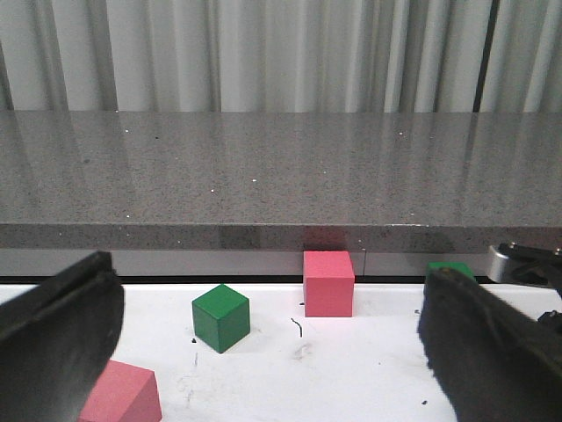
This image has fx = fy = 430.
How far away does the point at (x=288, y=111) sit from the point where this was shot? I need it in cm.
114.1
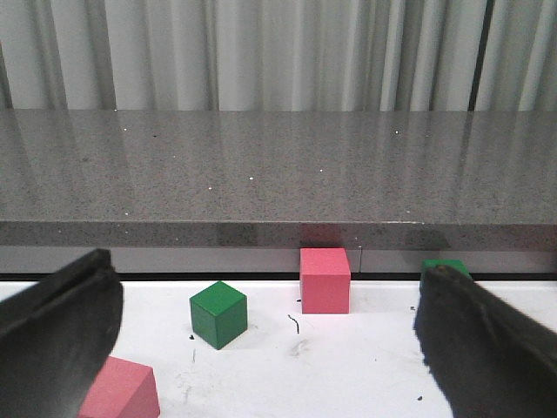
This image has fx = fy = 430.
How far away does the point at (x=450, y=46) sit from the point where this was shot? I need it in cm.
106.7
